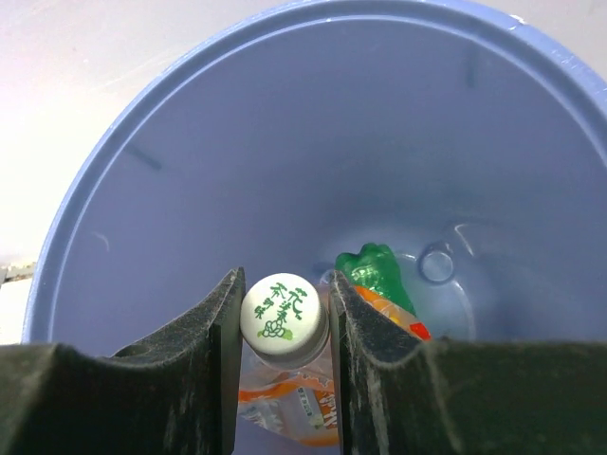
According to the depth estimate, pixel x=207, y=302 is 107 mm from the camera.
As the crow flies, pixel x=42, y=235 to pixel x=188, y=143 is 481 mm.
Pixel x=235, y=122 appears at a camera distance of 219 mm.
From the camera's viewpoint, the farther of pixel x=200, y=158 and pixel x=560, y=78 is pixel x=200, y=158.
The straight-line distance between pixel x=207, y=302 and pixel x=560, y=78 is 131 mm.
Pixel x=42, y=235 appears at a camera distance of 558 mm.
